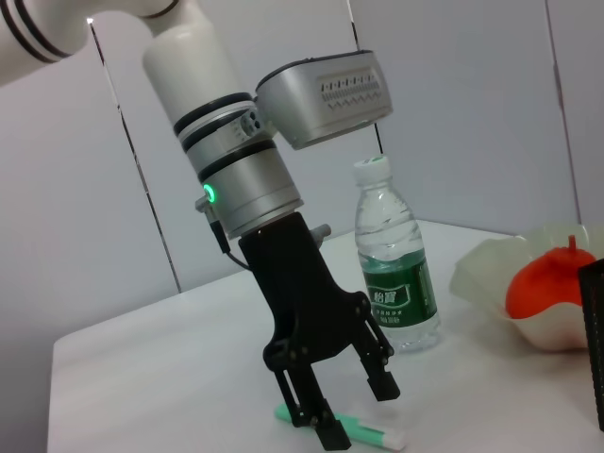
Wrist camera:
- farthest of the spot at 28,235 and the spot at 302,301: The spot at 28,235
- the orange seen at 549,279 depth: 0.467 meters
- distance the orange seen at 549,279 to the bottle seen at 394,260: 0.126 meters
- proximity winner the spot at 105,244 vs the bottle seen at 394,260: The bottle seen at 394,260
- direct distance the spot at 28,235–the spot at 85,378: 0.274 meters
